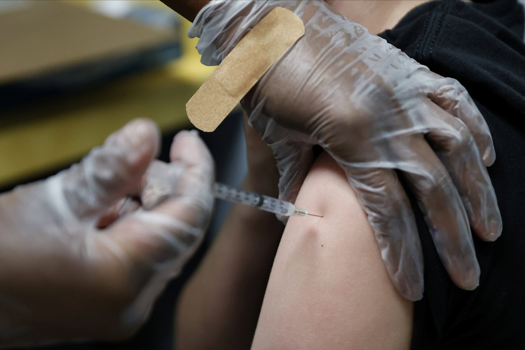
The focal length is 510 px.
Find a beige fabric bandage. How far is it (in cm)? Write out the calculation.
Location: (243, 68)
Edges: (193, 124), (294, 13)
Size in the image = sqrt((294 - 193)^2 + (124 - 13)^2) = 150 px
True size ≈ 7.5 cm
Distance from the camera = focal length * true size / size in the image = 510 * 7.5 / 150 = 25.5 cm
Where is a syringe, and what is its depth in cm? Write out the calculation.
Location: (258, 201)
Edges: (214, 189), (322, 216)
Size in the image = sqrt((322 - 214)^2 + (216 - 189)^2) = 111 px
True size ≈ 5.6 cm
Distance from the camera = focal length * true size / size in the image = 510 * 5.6 / 111 = 25.7 cm
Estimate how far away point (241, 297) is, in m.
0.303
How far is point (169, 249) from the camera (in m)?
0.207
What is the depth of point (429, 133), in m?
0.251
